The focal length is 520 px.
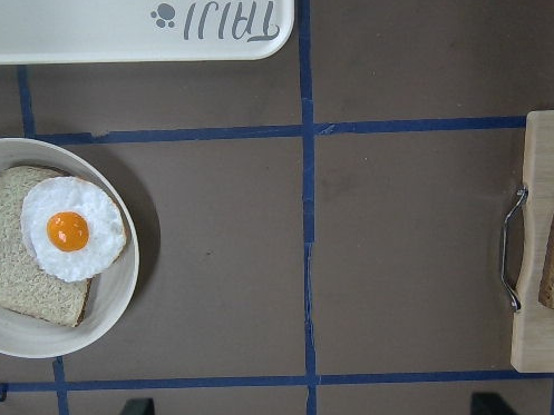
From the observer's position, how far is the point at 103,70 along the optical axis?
0.449 metres

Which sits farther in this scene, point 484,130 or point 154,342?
point 154,342

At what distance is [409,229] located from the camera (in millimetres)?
472

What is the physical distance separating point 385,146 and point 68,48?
11.23 inches

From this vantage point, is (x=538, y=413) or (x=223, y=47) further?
(x=538, y=413)

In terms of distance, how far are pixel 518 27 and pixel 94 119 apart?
372mm

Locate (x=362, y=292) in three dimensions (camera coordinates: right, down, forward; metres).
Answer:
(0.080, 0.079, 0.483)

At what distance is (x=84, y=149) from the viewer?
460mm

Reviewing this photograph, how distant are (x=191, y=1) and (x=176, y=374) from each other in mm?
341

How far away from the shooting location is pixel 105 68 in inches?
17.66

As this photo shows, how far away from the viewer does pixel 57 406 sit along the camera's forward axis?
19.85 inches

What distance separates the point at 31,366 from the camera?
497mm

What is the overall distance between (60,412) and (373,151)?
39.4 cm

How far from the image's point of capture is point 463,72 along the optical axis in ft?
1.470

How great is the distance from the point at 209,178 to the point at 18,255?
0.182 meters

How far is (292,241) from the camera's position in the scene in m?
0.474

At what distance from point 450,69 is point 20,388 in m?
0.501

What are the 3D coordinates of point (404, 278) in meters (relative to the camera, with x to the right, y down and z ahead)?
(0.118, 0.066, 0.480)

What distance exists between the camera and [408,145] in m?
0.459

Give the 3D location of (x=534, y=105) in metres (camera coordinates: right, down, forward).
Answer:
(0.223, -0.089, 0.453)

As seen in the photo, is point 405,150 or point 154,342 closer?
point 405,150
